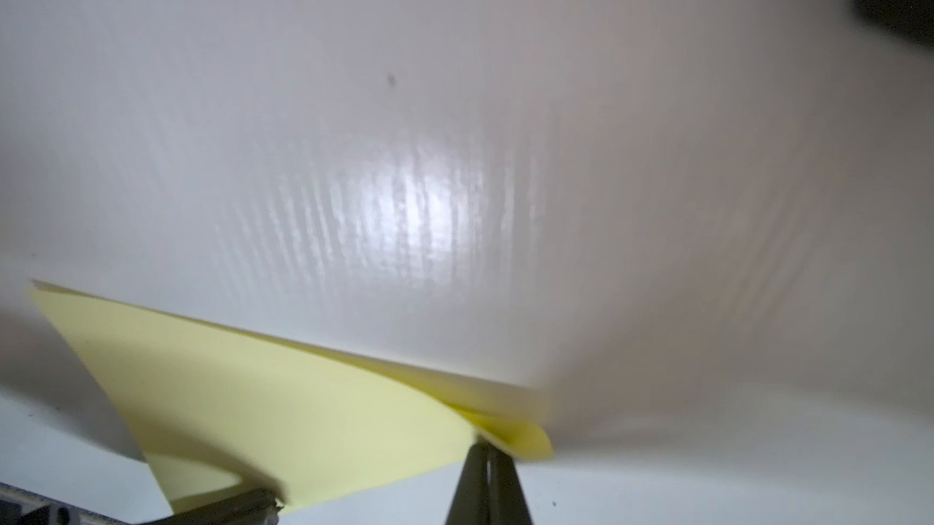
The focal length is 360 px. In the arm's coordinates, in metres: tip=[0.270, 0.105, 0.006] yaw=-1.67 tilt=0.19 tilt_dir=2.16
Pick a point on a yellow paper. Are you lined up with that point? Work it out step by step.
Yellow paper: pixel (246, 410)
Going straight down, the gripper lands at: (486, 463)
Gap right in the image: about -0.073 m
Gap up in the image: about 0.000 m
Image right, in the arm's axes = (cos(yaw), sin(yaw)) = (cos(-1.67), sin(-1.67)) = (-0.099, -0.995)
Image up, in the arm's axes = (-sin(yaw), cos(yaw)) = (0.995, -0.099)
Move = gap right * image right + gap up * image up = -0.073 * (-0.099, -0.995) + 0.000 * (0.995, -0.099) = (0.007, 0.073) m
Target = tip + move = (0.270, 0.105) + (0.007, 0.073) = (0.277, 0.178) m
Length of the move = sqrt(0.007^2 + 0.073^2) = 0.073 m
Lined up (within 0.02 m)? 0.073 >= 0.02, so no
